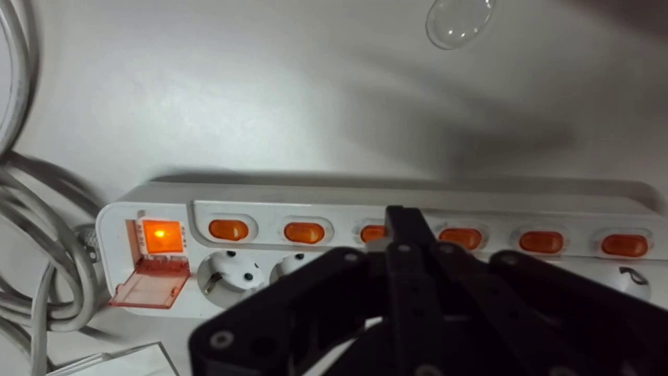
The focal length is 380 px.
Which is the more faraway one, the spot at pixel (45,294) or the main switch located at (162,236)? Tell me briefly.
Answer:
the spot at pixel (45,294)
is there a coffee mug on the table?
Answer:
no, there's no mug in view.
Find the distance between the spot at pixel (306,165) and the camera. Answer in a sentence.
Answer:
I'd say 9.2 inches.
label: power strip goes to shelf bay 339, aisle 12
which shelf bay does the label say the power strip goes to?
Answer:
shelf bay 339
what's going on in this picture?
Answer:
a black gripper is reaching over a white power strip with a row of orange switches, with grey cables coiled on the left of a pale surface.
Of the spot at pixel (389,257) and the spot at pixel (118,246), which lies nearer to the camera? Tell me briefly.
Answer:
Looks like the spot at pixel (389,257).
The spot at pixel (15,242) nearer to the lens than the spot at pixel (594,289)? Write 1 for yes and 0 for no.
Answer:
0
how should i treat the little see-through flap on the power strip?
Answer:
move it gently on its hinge and don't force it, since thin plastic like that can snap.
